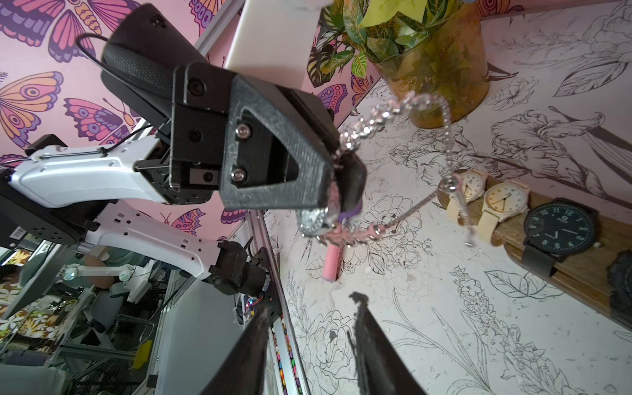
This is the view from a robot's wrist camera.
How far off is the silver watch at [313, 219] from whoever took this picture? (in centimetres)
8.3 centimetres
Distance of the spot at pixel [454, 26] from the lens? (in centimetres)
31.2 centimetres
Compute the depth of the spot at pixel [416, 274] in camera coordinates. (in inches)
12.8 inches
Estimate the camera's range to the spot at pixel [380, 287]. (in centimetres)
35.1 centimetres
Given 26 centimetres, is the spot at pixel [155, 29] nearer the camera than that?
yep
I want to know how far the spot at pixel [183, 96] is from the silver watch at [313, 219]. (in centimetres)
8.6 centimetres
